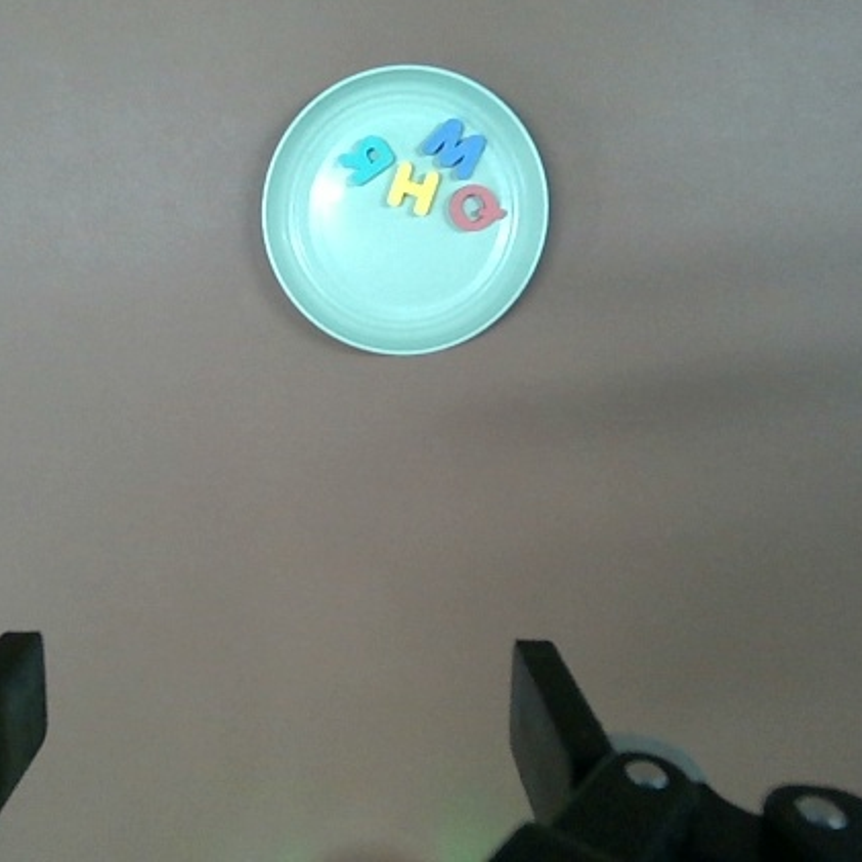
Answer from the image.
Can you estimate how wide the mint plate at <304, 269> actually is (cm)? About 20.0 centimetres.
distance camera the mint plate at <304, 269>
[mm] About 581 millimetres.
